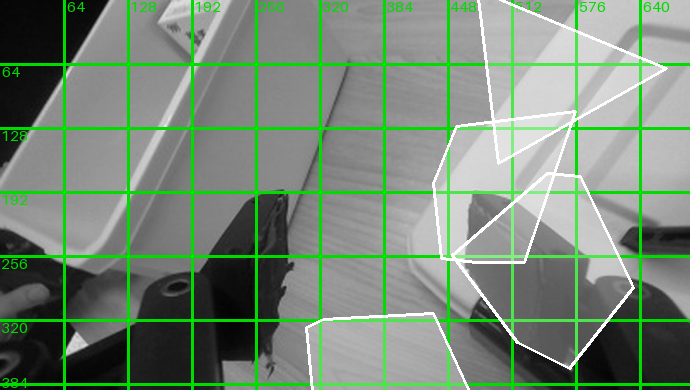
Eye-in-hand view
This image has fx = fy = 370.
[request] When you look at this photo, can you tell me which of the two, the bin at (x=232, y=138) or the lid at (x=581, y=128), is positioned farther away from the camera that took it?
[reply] bin
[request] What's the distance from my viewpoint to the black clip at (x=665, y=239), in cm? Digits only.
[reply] 13.8
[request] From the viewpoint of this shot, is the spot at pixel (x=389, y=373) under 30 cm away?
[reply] Yep
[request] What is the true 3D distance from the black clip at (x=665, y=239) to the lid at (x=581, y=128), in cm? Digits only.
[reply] 7.1
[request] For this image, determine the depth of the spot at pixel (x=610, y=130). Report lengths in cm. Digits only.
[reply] 18.0
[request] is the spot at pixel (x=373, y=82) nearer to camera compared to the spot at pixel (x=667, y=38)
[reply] Nope
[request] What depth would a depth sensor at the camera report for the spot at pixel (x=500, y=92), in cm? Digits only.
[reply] 24.5
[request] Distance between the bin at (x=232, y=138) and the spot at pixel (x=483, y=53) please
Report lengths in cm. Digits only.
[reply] 18.5
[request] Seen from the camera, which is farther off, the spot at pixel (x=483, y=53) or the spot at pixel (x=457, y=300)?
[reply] spot at pixel (x=483, y=53)
